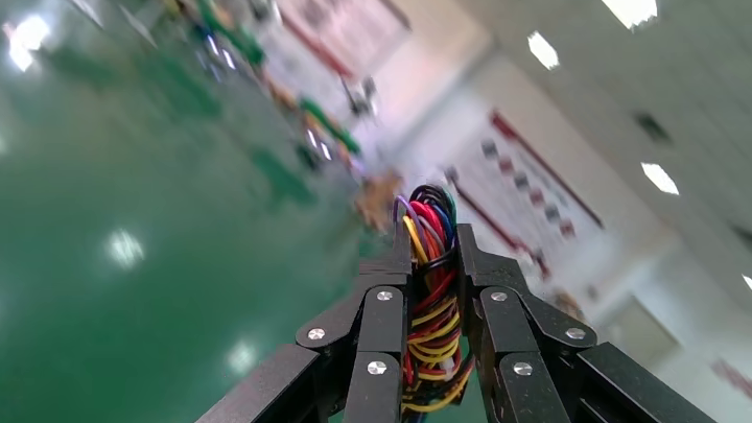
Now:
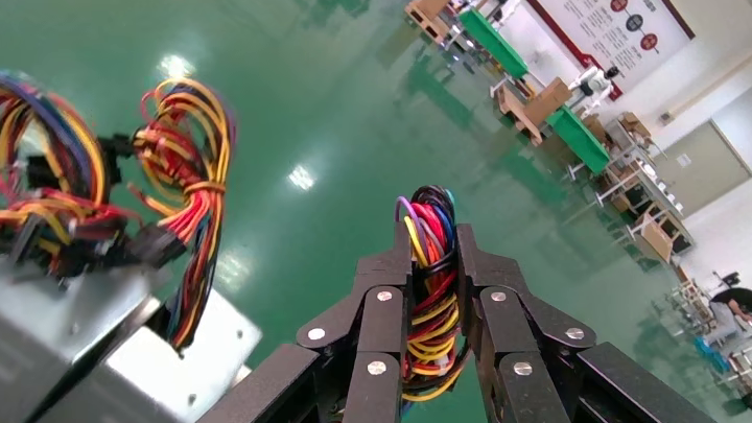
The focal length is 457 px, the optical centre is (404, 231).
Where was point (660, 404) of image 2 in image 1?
on the gripper
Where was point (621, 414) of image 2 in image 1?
on the gripper
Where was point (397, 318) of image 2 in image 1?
on the gripper
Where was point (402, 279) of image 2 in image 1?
on the gripper
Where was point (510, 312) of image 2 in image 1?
on the gripper
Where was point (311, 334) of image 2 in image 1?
on the gripper
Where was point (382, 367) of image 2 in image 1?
on the gripper
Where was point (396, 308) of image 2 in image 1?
on the gripper
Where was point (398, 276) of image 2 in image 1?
on the gripper
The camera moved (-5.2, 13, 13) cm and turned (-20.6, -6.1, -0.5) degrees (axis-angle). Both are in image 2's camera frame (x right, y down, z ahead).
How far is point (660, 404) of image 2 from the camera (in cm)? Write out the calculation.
Match in image 1: it moves with the camera, so can't triangulate
Depth ≈ 8.0 cm
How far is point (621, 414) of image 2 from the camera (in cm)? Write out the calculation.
Match in image 1: it moves with the camera, so can't triangulate
Depth ≈ 8.6 cm
